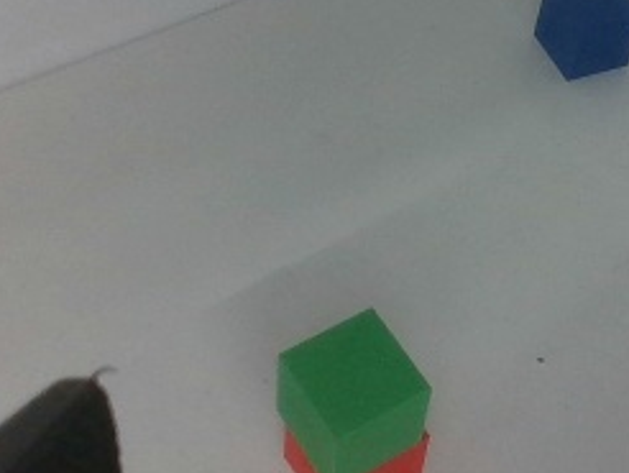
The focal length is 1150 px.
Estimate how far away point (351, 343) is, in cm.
51.4
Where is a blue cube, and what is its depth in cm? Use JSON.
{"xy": [591, 14], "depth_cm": 75.6}
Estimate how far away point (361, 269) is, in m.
0.673
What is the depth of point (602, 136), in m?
0.751
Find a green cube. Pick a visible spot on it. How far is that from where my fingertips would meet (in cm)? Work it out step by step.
Where the fingertips would meet: pixel (483, 440), depth ≈ 11.9 cm
Green cube: pixel (351, 387), depth ≈ 50.0 cm
Forward = object depth - fingertip depth = 50.0 - 11.9 = 38.1 cm
Right of the fingertips ≈ -4.5 cm
Down from the fingertips ≈ 6.9 cm
Total distance = √(forward² + right² + down²) = √(38.1² + (-4.5)² + 6.9²) = 39.0 cm
